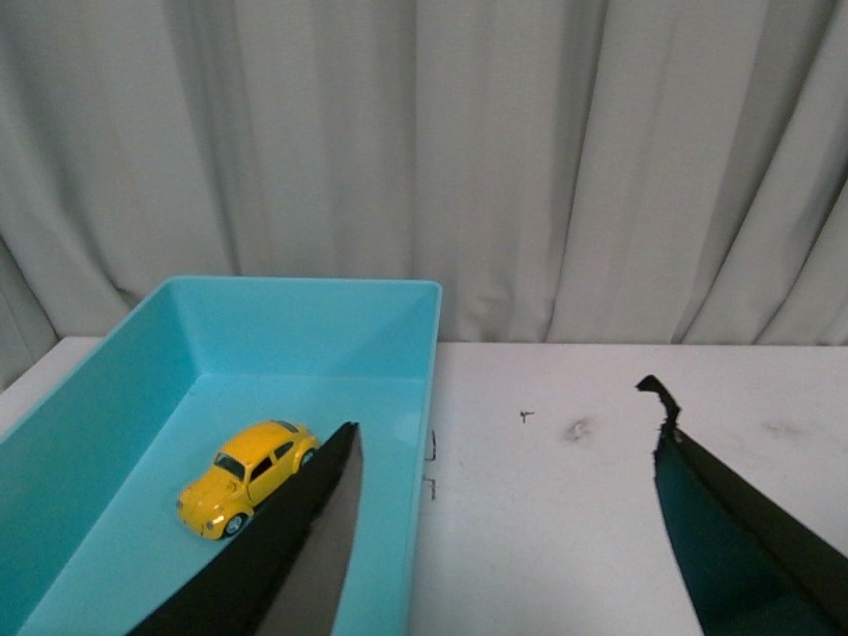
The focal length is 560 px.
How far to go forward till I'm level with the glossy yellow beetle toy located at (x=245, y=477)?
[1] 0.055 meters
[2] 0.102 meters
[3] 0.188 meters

3

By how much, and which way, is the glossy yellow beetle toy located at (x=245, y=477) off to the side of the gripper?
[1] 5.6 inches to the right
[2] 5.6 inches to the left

2

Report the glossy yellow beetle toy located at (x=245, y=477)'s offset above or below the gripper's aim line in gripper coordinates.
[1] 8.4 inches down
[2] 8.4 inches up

1

